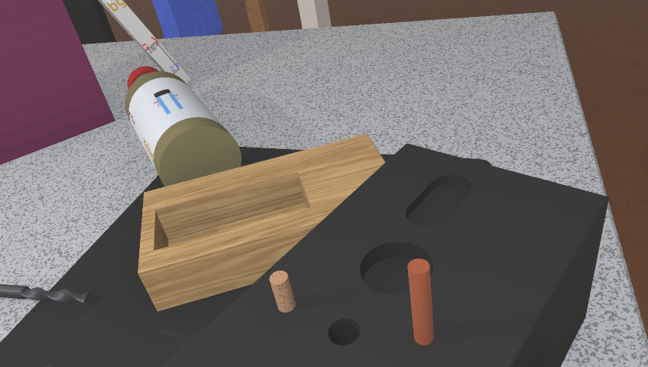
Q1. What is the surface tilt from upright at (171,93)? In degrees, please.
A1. 79

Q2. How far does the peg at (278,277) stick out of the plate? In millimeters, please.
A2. 13

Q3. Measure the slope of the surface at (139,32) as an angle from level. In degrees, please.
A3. 90

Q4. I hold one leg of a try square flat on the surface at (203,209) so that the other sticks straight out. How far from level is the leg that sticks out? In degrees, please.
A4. 0

